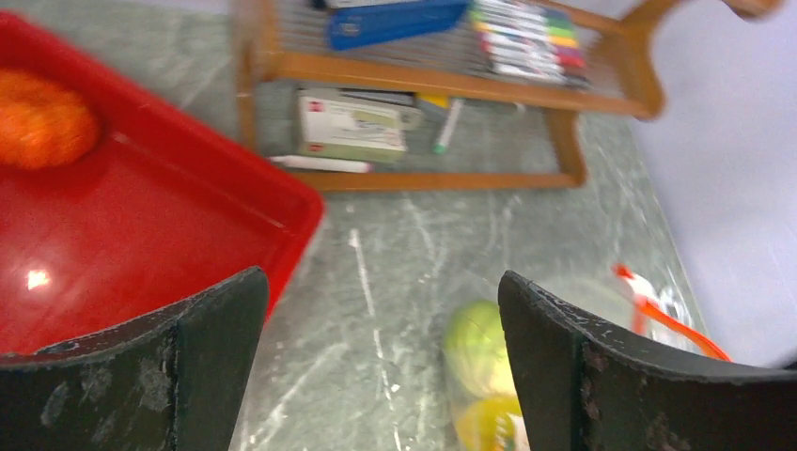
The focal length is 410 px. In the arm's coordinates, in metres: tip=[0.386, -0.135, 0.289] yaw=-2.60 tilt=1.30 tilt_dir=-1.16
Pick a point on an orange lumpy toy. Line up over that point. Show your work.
Orange lumpy toy: pixel (48, 119)
Spot straight below the gripper: (268, 344)
Offset right in the image ≈ -0.192 m
Offset up in the image ≈ 0.147 m
Image right, in the arm's axes = (cos(yaw), sin(yaw)) = (cos(-2.60), sin(-2.60)) = (-0.857, -0.516)
Image up, in the arm's axes = (-sin(yaw), cos(yaw)) = (0.516, -0.857)
Move = offset right × image right + offset up × image up = -0.192 × (-0.857, -0.516) + 0.147 × (0.516, -0.857) = (0.240, -0.027) m
Target = tip + move = (0.386, -0.135) + (0.240, -0.027) = (0.626, -0.162) m
Length of the move = √(0.240² + (-0.027)²) = 0.242 m
Already lined up (within 0.02 m)? 0.242 ≥ 0.02, so no
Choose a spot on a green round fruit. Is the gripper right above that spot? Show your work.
Green round fruit: pixel (474, 345)
Spot straight below the gripper: (268, 344)
Offset right in the image ≈ 0.177 m
Offset up in the image ≈ 0.001 m
Image right, in the arm's axes = (cos(yaw), sin(yaw)) = (cos(-2.60), sin(-2.60)) = (-0.857, -0.516)
Image up, in the arm's axes = (-sin(yaw), cos(yaw)) = (0.516, -0.857)
Move = offset right × image right + offset up × image up = 0.177 × (-0.857, -0.516) + 0.001 × (0.516, -0.857) = (-0.151, -0.092) m
Target = tip + move = (0.386, -0.135) + (-0.151, -0.092) = (0.235, -0.227) m
Length of the move = √((-0.151)² + (-0.092)²) = 0.177 m
Lined up (within 0.02 m)? 0.177 ≥ 0.02, so no
